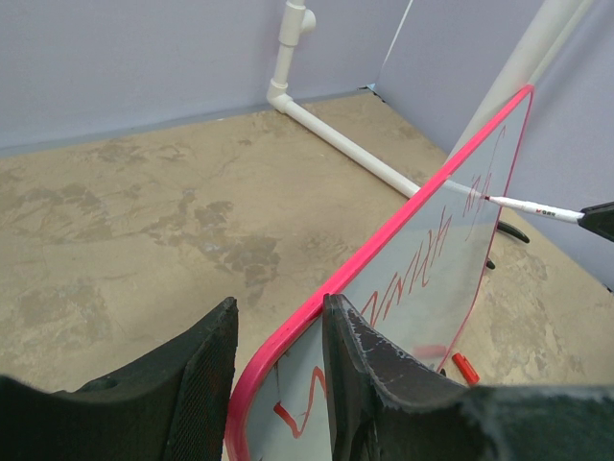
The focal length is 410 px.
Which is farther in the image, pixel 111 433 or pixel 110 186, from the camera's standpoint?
pixel 110 186

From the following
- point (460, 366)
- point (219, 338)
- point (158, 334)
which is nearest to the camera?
point (219, 338)

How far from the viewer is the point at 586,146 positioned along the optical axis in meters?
0.720

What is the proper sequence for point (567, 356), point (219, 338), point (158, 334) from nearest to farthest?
point (219, 338)
point (158, 334)
point (567, 356)

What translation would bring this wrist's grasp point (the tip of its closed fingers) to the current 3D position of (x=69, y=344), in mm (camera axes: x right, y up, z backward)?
(-220, -83, -243)

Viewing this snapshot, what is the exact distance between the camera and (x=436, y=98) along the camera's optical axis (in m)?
0.908

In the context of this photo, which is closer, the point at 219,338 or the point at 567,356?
the point at 219,338

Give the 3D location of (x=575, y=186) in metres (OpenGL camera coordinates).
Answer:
(0.495, 0.081, -0.752)

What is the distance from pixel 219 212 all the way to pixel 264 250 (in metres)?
0.084

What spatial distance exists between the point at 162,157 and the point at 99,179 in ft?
0.316

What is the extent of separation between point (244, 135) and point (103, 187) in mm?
250

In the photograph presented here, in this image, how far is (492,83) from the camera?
803 millimetres

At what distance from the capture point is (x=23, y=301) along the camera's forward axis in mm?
405

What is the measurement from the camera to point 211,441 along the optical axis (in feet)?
0.327

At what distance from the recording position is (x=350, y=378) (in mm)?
88

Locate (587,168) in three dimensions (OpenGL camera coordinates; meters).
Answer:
(0.501, 0.111, -0.728)

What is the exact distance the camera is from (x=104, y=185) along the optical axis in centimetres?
53.5

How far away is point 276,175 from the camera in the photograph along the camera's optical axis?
65.3 centimetres

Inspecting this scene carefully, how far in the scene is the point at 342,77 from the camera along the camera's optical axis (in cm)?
91.4

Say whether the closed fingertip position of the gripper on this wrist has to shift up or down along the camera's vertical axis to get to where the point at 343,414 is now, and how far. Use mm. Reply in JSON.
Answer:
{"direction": "down", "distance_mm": 19}

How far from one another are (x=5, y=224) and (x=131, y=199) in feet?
0.454

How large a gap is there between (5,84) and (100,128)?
0.132 metres

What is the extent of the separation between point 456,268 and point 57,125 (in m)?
0.559

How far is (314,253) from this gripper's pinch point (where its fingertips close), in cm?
41.6

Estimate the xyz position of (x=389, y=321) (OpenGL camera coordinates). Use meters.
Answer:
(0.047, -0.052, -0.234)

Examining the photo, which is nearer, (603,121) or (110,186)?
(110,186)

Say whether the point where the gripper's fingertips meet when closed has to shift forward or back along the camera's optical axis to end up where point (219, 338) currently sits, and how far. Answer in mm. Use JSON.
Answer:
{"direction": "back", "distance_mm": 41}
